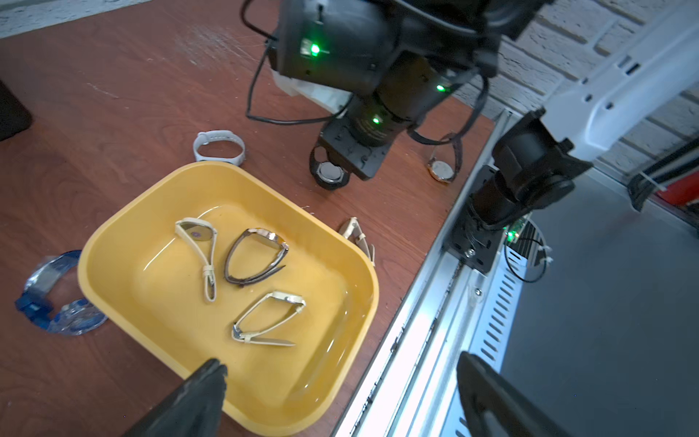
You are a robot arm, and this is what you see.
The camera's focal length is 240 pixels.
Operator: distance gripper fingertips→the brown-strapped watch at (x=441, y=170)? I need it in inches. Use a full sentence.
Robot: The distance from the fingertips to the brown-strapped watch at (x=441, y=170) is 14.9 inches.
Operator: What is the fingertip distance to the grey-strapped watch at (x=265, y=235)? I need it in inches. Use a full sentence.
Robot: The grey-strapped watch at (x=265, y=235) lies roughly 8.2 inches from the fingertips.
Operator: How far forward until the jaws are level with the cream-strapped watch at (x=287, y=298)? I need it in inches. Use a full sentence.
Robot: In the gripper's forward direction, the gap from the tips to the cream-strapped watch at (x=287, y=298) measures 5.2 inches.
Operator: Relative to where the hand is now, is the storage box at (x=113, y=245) left or right? Use a full sentence.
Robot: To center on the storage box, the arm must translate left.
Operator: What is the remaining forward travel for the fingers to reach the beige-strapped watch at (x=195, y=231)? I need it in inches. Use a full sentence.
Robot: The gripper's remaining advance to be level with the beige-strapped watch at (x=195, y=231) is 7.2 inches.
Operator: The cream-strapped watch at (x=287, y=298), relative to the gripper: left side or right side? Use a full sentence.
Robot: The side of the gripper that the cream-strapped watch at (x=287, y=298) is on is the left.
Operator: what's the forward distance to the storage box from the fingertips along the gripper's pointing direction
I need it in inches. Use a full sentence.
Robot: The remaining forward travel before the fingers are even with the storage box is 4.9 inches.
